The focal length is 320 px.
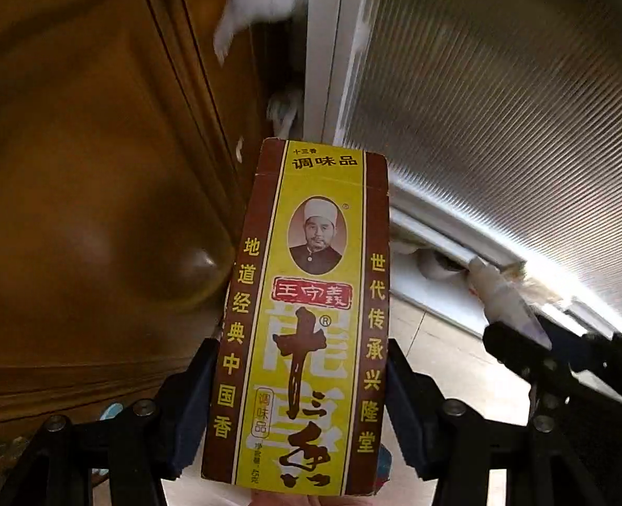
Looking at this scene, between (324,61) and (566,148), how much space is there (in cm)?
18.3

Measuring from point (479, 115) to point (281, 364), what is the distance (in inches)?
7.95

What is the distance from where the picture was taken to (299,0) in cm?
15.1

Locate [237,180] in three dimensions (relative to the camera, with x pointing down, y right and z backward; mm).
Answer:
(-85, -86, -366)

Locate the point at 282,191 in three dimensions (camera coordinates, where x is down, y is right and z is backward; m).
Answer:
(-0.026, -0.012, -0.134)

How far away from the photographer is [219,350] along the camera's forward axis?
0.10m

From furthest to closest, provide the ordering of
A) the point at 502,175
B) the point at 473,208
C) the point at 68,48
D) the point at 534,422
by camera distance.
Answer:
the point at 473,208, the point at 502,175, the point at 68,48, the point at 534,422

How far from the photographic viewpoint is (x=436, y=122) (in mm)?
219

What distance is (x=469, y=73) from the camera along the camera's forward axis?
6.30 inches

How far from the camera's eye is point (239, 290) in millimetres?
114

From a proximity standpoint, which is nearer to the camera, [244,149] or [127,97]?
[127,97]

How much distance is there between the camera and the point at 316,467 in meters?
0.09

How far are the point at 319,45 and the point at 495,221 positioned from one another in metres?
0.23

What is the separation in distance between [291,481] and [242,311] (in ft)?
0.20

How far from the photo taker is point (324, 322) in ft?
0.37

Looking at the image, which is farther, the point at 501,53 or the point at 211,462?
the point at 501,53

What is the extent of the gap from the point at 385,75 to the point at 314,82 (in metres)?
0.06

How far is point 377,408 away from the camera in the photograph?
0.10m

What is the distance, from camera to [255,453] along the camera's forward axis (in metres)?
0.09

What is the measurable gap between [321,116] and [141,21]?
0.18m

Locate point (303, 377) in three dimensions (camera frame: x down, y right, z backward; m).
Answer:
(0.042, -0.002, -0.104)

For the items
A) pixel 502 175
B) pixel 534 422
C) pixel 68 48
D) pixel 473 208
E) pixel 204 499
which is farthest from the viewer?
pixel 204 499

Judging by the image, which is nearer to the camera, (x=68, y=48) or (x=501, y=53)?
(x=68, y=48)
